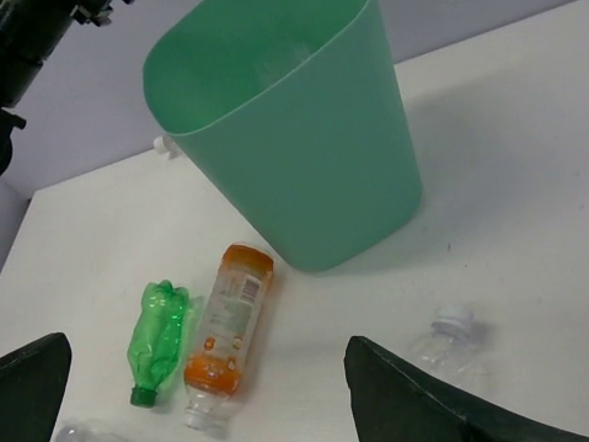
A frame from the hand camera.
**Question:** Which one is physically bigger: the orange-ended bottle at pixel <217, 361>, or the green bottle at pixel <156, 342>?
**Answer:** the orange-ended bottle

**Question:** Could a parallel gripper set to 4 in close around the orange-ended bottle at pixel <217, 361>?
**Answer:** yes

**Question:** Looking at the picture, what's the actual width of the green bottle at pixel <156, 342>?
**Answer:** 2.5 in

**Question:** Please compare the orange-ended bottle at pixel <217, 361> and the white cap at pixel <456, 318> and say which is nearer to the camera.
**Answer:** the white cap

